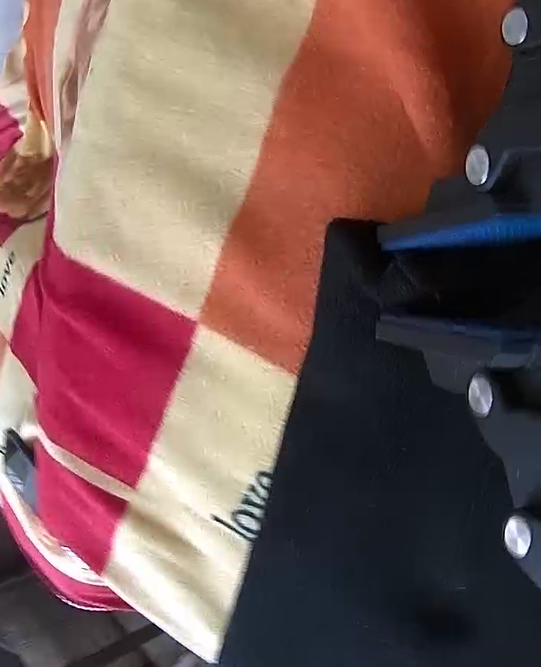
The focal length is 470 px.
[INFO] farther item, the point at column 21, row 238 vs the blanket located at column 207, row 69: the point at column 21, row 238
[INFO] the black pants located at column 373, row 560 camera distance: 144 mm
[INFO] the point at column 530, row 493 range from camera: 68 mm
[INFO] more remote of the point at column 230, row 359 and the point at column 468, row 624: the point at column 230, row 359
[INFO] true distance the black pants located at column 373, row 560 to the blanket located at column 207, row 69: 175 mm
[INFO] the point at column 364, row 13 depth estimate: 104 mm
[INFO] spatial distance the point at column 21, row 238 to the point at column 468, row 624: 520 mm
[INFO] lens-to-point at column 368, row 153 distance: 129 mm
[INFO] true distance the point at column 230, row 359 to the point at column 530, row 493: 129 mm
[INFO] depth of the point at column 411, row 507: 133 mm
